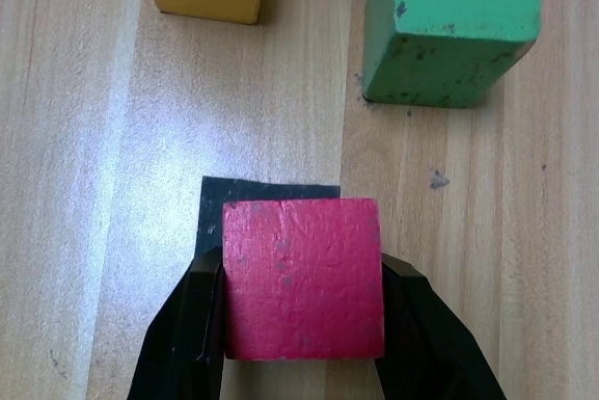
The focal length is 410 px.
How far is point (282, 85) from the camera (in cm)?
15.6
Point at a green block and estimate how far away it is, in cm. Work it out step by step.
Pixel: (438, 50)
Endpoints: (364, 50), (527, 50)
Size in the image = 527 - 364 = 163 px
Physical size ≈ 5.1 cm
Distance from the camera = focal length × physical size / size in the image = 410 × 5.1 / 163 = 12.8 cm
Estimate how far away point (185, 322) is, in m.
0.089
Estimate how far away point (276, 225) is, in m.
0.109
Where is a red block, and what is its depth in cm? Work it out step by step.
Pixel: (302, 259)
Endpoints: (301, 201), (305, 357)
Size in the image = √((305 - 301)² + (357 - 201)²) = 156 px
Physical size ≈ 4.1 cm
Distance from the camera = focal length × physical size / size in the image = 410 × 4.1 / 156 = 10.8 cm
